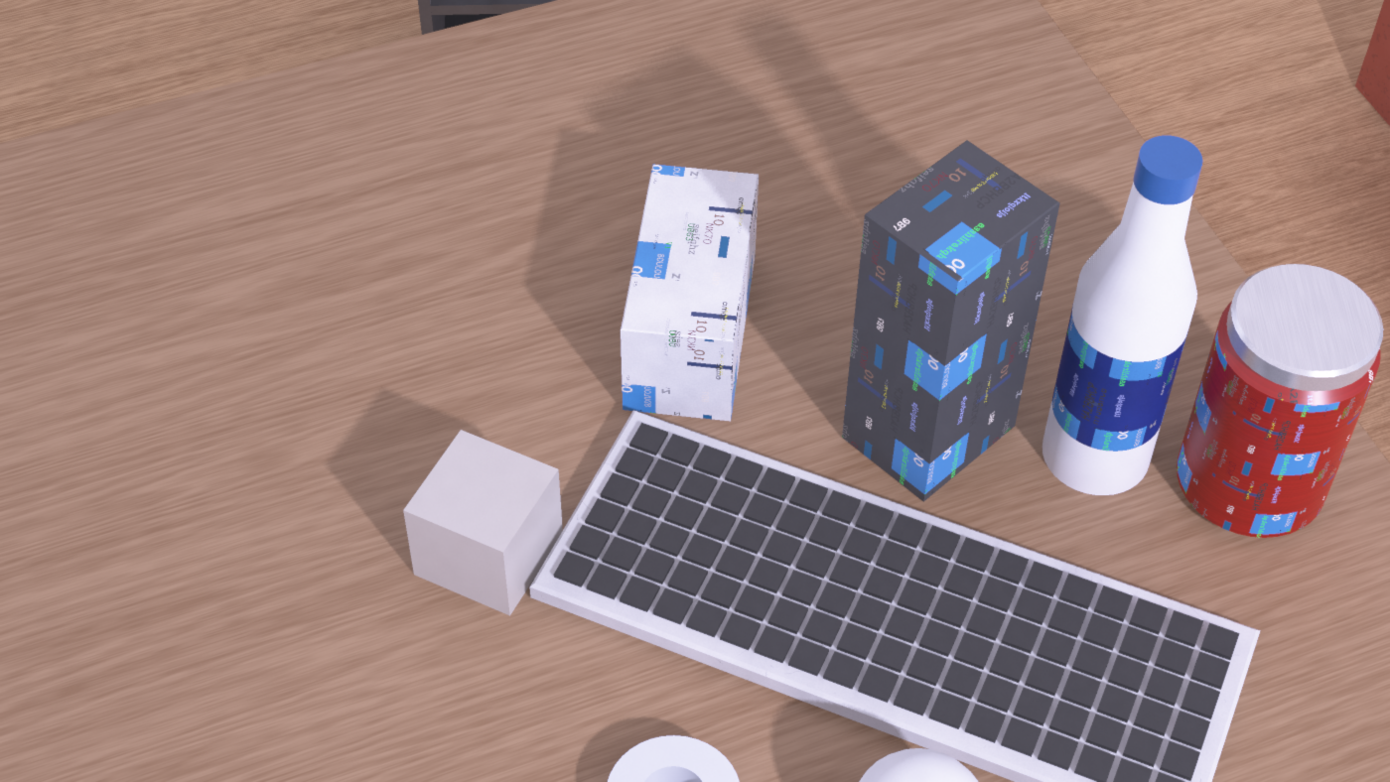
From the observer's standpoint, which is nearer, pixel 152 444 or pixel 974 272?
pixel 974 272

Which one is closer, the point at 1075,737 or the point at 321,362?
the point at 1075,737

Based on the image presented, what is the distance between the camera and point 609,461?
117.3cm

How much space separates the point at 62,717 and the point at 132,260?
31.5 centimetres

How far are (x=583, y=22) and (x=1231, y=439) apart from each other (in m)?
0.543

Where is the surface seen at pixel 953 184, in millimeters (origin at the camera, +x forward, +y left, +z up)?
(1074, -130, 104)

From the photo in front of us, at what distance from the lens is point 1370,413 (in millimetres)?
2318

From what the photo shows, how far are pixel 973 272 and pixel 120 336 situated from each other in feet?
1.682

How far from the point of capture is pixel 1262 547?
115.8 cm

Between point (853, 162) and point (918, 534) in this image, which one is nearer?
point (918, 534)

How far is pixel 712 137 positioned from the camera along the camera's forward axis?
4.439 ft

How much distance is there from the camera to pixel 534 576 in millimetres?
1140

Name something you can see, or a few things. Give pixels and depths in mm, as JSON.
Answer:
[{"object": "keyboard", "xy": [895, 615], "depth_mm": 1108}, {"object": "bottle", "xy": [1127, 330], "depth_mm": 1073}]

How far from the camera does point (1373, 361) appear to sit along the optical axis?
1.072 metres

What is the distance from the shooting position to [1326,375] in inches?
41.48

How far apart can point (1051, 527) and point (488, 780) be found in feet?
1.100

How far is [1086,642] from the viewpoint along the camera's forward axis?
1.102m

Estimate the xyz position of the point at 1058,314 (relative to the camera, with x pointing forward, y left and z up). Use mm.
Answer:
(1262, -215, 45)
